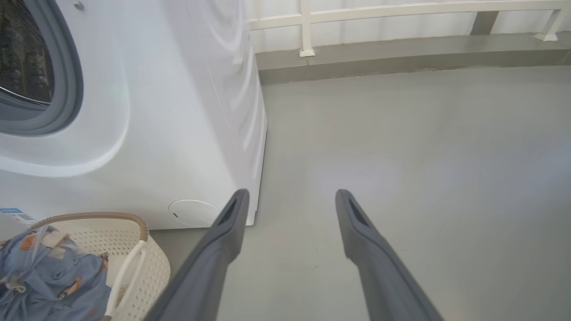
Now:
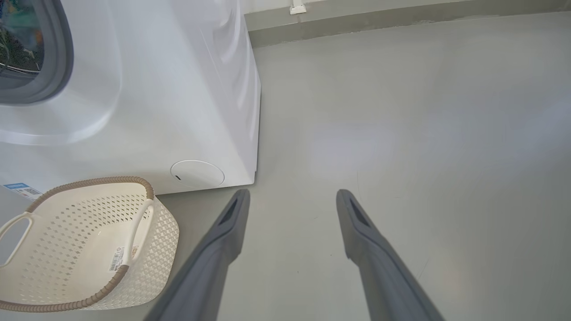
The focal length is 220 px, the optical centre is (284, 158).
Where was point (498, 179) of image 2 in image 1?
[510, 236]
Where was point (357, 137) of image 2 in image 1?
[362, 181]
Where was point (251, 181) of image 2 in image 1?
[251, 221]
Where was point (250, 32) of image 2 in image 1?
[260, 71]
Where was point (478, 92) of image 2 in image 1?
[484, 141]
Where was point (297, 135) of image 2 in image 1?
[301, 175]
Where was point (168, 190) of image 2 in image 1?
[164, 226]
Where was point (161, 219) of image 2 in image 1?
[154, 261]
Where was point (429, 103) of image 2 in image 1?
[435, 150]
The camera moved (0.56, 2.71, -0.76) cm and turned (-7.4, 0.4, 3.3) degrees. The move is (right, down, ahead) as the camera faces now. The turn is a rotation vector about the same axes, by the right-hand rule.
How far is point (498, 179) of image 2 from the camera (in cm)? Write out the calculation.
Same point in image 1: (510, 236)
Lens distortion: too large to triangulate
Depth ≈ 41.6 cm
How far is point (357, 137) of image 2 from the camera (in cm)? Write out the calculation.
Same point in image 1: (362, 181)
Lens distortion: small
Without the rotation = (362, 181) rotated by (7.4, -0.4, -3.3) degrees = (360, 148)
Shift in y = 148 - 137 = 11 px
Pixels from centre = 148 - 158 = -10 px
Depth = (focal length · move down - pixels from centre · move ahead) / shift = (220 · 2.71 - (-10) · (-0.76)) / 11 = (596.2 - 7.6) / 11 = 588.6 / 11 = 53.5 cm
